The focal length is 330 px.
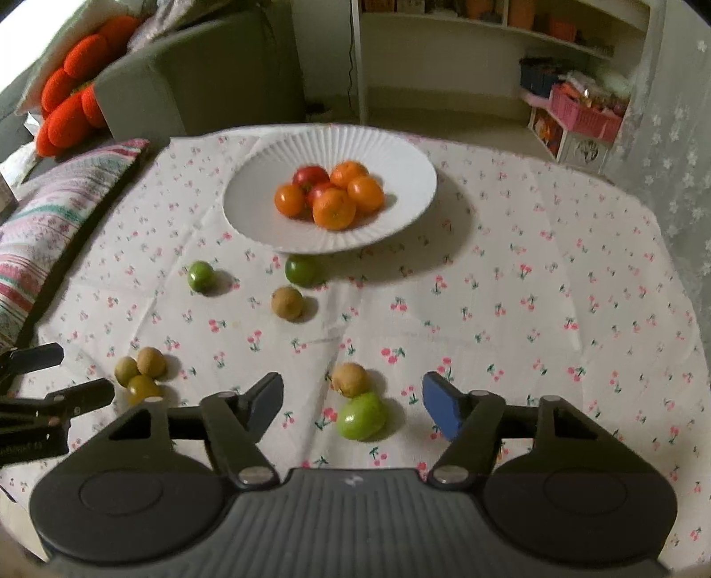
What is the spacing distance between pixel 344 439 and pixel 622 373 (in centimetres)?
23.7

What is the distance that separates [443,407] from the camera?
0.106 m

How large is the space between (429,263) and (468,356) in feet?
0.312

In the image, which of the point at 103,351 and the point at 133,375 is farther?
the point at 103,351

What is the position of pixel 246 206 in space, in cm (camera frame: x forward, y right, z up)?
(30.5, -10.5, 9.4)

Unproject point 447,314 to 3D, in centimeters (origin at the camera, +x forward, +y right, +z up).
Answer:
(25.8, 7.6, -1.0)

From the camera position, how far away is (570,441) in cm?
5.9

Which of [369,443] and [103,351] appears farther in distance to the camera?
[103,351]

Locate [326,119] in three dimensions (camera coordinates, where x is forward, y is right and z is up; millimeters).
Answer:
(1149, -104, 712)

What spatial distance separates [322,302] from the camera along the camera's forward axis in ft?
0.894

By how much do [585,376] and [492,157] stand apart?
30.4 centimetres

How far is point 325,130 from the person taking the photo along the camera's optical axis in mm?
362

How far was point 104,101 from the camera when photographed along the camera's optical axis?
1.268 feet

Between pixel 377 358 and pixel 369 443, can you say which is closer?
pixel 369 443

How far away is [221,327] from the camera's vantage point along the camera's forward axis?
266 millimetres

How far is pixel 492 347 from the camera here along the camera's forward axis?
237 mm

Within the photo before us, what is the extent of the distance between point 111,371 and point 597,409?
1.379 feet

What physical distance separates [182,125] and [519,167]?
1.751 feet

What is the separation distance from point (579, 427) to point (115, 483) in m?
0.108

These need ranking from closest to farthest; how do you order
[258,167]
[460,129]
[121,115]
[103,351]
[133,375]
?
[133,375] < [103,351] < [258,167] < [121,115] < [460,129]

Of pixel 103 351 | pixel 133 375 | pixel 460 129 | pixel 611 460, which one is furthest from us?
pixel 460 129

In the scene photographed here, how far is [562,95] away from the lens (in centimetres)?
78.6

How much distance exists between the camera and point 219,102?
20.93 inches
